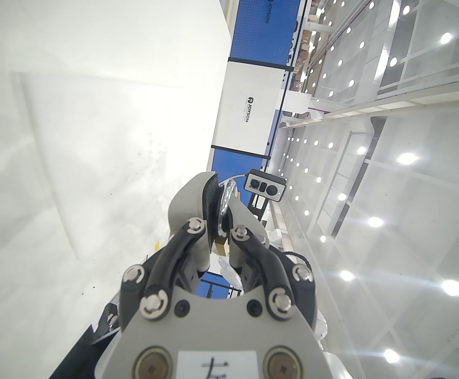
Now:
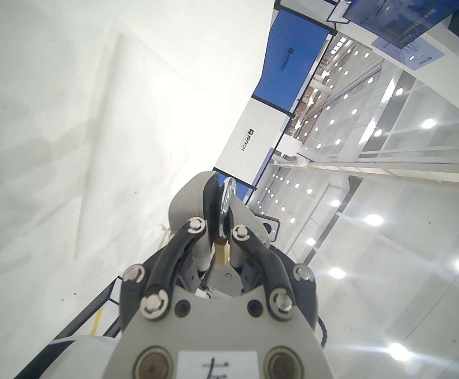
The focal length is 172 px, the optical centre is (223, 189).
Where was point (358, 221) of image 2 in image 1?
[389, 164]
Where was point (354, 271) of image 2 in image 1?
[393, 217]
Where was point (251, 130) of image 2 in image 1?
[250, 98]
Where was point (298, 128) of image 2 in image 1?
[305, 80]
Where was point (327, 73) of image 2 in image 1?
[322, 10]
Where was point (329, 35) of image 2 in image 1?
out of view
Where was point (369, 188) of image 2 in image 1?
[395, 126]
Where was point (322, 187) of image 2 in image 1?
[344, 137]
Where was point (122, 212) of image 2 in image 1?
[108, 212]
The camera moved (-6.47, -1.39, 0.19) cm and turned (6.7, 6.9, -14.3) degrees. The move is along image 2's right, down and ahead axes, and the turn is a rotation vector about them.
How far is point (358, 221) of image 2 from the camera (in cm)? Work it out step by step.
Match in image 1: (389, 164)
Lens distortion: too large to triangulate
Depth ~ 695.5 cm
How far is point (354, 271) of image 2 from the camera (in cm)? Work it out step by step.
Match in image 1: (393, 217)
Lens distortion: too large to triangulate
Depth ~ 619.0 cm
